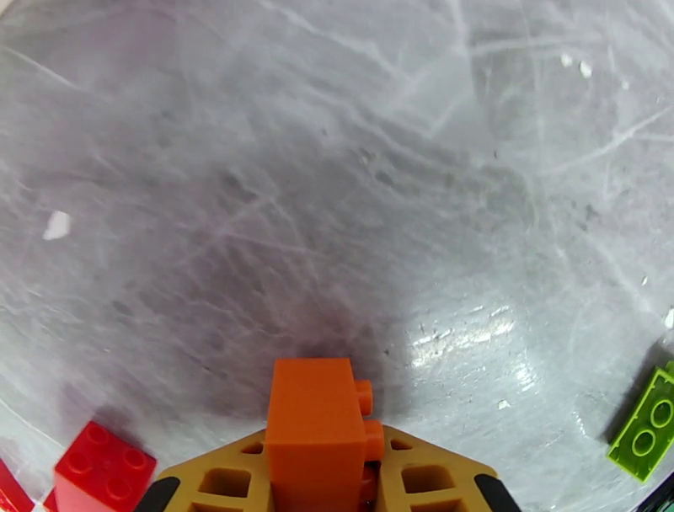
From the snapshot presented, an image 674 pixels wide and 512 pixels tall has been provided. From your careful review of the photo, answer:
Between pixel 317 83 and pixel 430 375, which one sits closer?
pixel 317 83

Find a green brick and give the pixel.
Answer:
[647, 421]

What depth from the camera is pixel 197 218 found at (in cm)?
8.5

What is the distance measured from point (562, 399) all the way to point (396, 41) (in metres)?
0.13

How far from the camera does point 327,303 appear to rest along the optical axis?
0.09 m

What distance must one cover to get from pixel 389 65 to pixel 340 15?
19 mm

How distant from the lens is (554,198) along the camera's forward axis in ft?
0.28

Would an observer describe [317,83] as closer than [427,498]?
No

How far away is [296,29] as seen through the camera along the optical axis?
0.241 feet

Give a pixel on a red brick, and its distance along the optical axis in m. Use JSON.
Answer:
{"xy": [103, 472], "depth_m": 0.083}

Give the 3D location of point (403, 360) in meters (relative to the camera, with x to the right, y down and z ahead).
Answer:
(0.022, 0.026, 0.096)

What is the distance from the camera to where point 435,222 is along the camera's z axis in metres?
0.09

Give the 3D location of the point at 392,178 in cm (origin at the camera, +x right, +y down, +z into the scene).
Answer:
(1.6, -2.2, 8.4)

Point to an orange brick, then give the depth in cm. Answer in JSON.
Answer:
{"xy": [314, 421], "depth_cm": 6.6}

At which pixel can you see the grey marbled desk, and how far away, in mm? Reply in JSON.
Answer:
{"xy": [338, 169], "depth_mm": 83}

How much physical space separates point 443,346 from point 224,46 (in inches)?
4.00

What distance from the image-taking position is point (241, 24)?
0.237ft

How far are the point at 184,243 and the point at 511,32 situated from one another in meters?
0.11

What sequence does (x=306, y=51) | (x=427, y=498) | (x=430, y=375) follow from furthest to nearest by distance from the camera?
(x=430, y=375) → (x=306, y=51) → (x=427, y=498)

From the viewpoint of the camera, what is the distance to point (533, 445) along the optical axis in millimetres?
109

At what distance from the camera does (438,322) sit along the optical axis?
0.307ft
